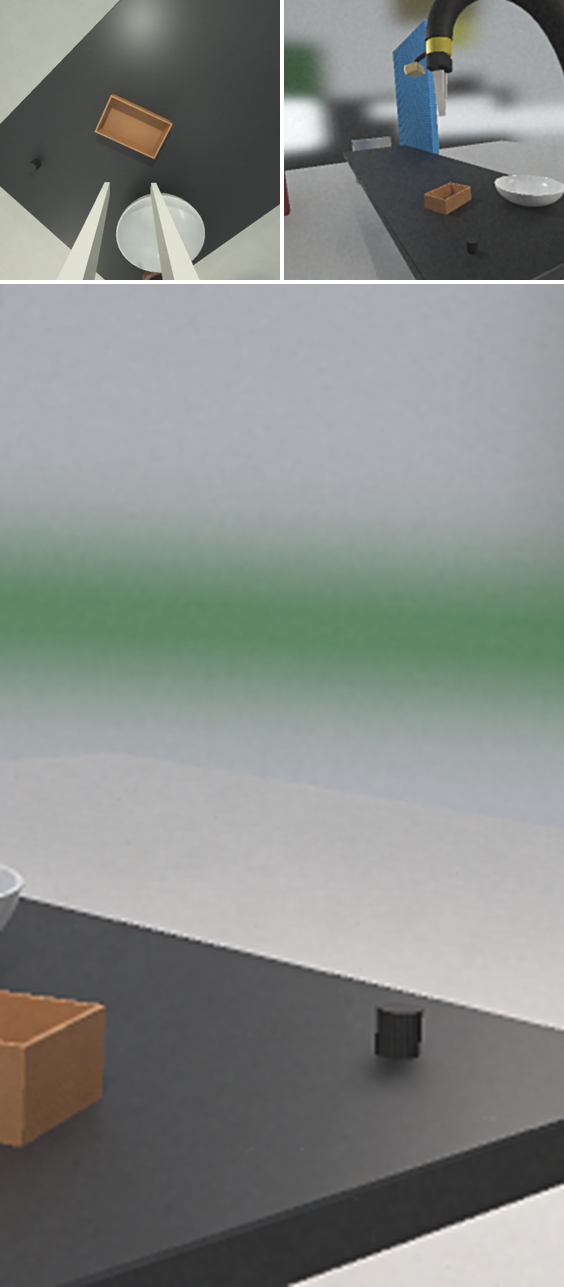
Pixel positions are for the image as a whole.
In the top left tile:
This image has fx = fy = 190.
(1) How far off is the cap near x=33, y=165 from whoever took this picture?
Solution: Roughly 38.4 cm.
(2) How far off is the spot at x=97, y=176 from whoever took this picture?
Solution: Roughly 41.8 cm.
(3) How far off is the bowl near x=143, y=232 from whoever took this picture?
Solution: Roughly 45.4 cm.
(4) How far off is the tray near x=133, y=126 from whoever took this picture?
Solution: Roughly 38.4 cm.
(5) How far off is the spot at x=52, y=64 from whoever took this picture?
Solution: Roughly 95.4 cm.
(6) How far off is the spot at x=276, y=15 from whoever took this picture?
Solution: Roughly 33.2 cm.
